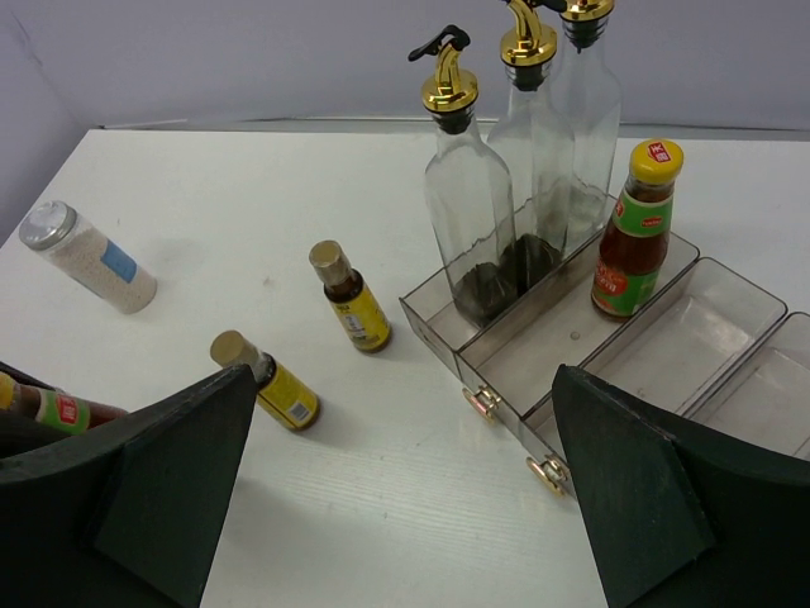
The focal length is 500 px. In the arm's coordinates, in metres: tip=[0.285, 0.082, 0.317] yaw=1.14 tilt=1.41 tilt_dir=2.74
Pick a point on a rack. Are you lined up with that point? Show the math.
Rack: at (747, 298)
Spot straight below the gripper: (484, 523)
Offset right in the picture ~ 0.240 m
Offset up in the picture ~ 0.163 m
Picture right, in the arm's axes = (cos(yaw), sin(yaw)) = (cos(1.14), sin(1.14)) = (0.418, 0.909)
Picture up, in the arm's axes = (-sin(yaw), cos(yaw)) = (-0.909, 0.418)
Move = offset right * picture right + offset up * picture up = 0.240 * (0.418, 0.909) + 0.163 * (-0.909, 0.418) = (-0.048, 0.286) m
New position = tip + move = (0.285, 0.082) + (-0.048, 0.286) = (0.237, 0.368) m
Distance to move = sqrt((-0.048)**2 + 0.286**2) = 0.290 m
Lined up (within 0.02 m)? 0.290 >= 0.02, so no
